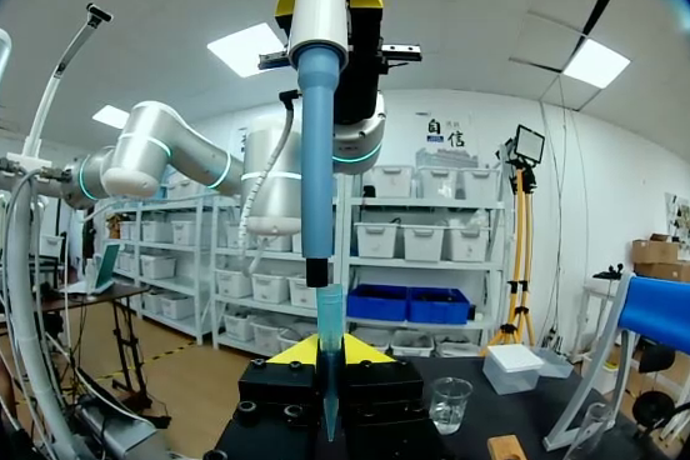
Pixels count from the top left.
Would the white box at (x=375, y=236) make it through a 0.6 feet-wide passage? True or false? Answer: False
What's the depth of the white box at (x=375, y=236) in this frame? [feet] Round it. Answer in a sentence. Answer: The white box at (x=375, y=236) appears at a camera distance of 6 feet.
